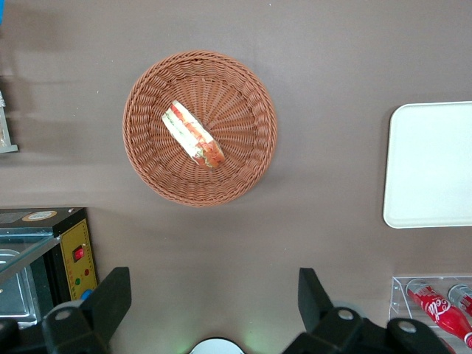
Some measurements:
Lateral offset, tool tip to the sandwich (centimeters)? Left: 6.2 cm
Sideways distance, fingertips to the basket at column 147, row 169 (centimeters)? Left: 16.7 cm
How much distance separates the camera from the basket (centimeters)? 57.2 cm
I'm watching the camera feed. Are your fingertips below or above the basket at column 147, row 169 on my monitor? Below
